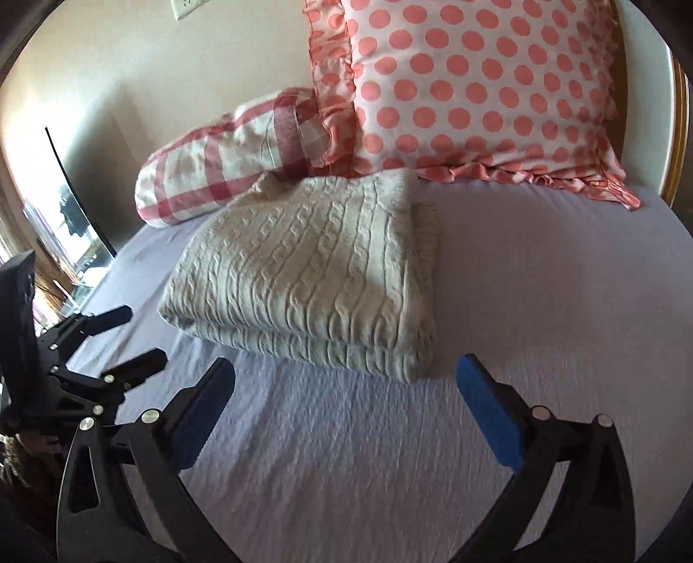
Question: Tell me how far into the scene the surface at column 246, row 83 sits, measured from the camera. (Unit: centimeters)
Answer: 35.1

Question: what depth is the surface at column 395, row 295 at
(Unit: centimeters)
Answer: 13.7

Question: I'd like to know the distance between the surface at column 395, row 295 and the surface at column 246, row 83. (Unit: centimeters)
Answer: 47.0

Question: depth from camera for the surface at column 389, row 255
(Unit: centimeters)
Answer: 15.2

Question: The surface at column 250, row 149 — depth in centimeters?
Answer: 30.4

